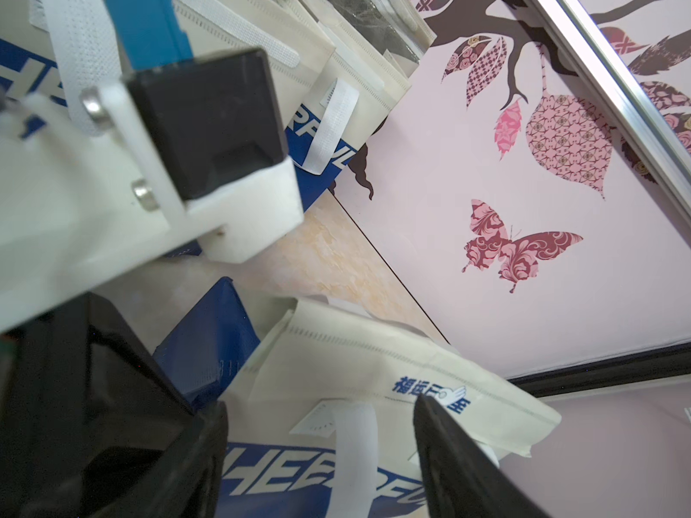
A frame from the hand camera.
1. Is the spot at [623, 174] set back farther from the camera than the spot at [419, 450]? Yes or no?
yes
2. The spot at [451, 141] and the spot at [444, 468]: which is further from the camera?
the spot at [451, 141]
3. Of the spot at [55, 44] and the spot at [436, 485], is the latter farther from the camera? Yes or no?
no
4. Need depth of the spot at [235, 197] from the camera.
2.8 inches
